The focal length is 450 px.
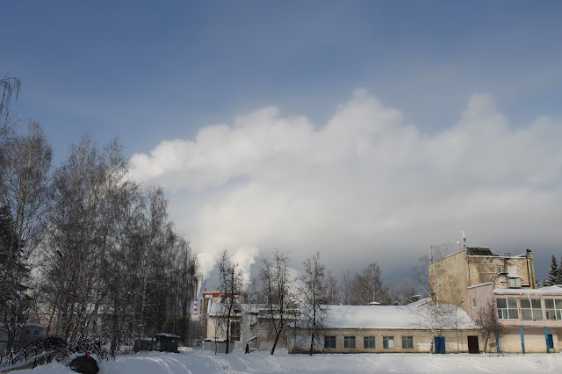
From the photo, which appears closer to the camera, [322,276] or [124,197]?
[124,197]

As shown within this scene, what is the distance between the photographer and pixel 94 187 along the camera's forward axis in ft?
99.9

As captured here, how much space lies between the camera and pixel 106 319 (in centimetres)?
3425

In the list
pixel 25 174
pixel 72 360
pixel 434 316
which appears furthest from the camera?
pixel 434 316

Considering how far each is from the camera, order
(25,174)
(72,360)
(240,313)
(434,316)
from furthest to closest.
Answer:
1. (240,313)
2. (434,316)
3. (25,174)
4. (72,360)

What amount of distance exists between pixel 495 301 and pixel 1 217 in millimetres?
44241

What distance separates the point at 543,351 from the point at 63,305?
4556cm

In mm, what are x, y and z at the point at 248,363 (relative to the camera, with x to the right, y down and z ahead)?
(-2467, 13549, 34656)

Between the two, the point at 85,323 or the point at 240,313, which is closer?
the point at 85,323

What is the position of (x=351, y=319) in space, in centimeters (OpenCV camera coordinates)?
(768, 1435, 4891)

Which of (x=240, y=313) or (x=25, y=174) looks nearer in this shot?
(x=25, y=174)

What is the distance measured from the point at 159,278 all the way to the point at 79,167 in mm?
17094

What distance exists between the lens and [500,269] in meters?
51.7

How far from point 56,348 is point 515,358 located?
119 ft

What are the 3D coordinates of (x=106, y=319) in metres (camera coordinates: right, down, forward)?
(-13.26, 10.05, 34.25)

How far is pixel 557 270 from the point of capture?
66688 mm

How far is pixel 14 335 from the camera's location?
26594mm

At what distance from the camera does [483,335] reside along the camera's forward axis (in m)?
46.9

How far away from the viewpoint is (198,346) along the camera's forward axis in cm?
6825

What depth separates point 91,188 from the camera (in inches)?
1195

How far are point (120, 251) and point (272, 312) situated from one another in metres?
18.4

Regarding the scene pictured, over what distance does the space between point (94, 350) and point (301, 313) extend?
96.4 feet

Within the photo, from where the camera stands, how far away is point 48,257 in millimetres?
28422
